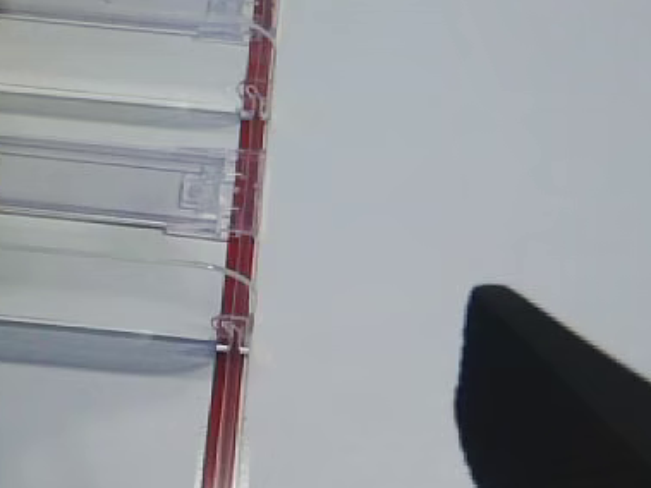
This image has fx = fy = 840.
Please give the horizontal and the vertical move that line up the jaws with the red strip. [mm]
right by 2 mm, then down by 117 mm
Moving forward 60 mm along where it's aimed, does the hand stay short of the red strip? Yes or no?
yes
